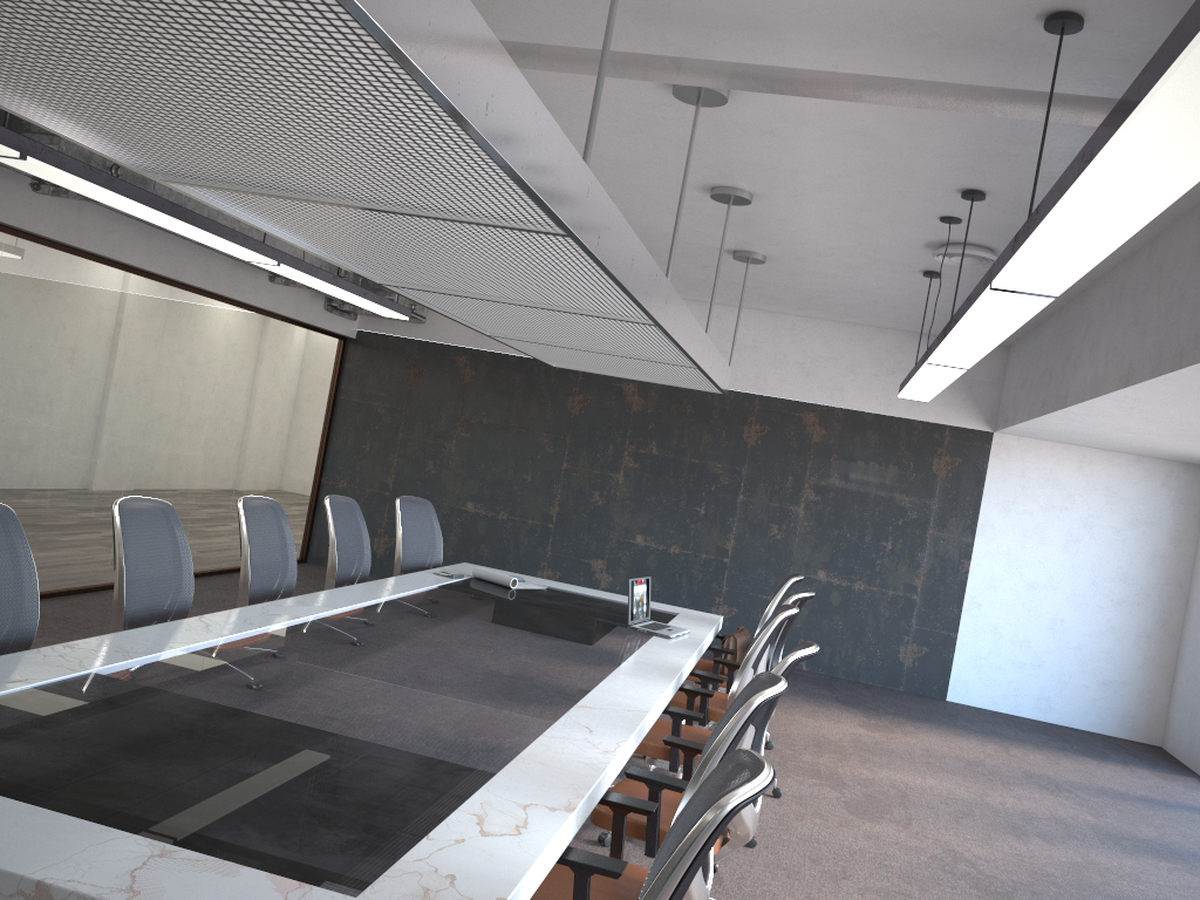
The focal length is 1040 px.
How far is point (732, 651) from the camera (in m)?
6.622
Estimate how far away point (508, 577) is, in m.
6.865
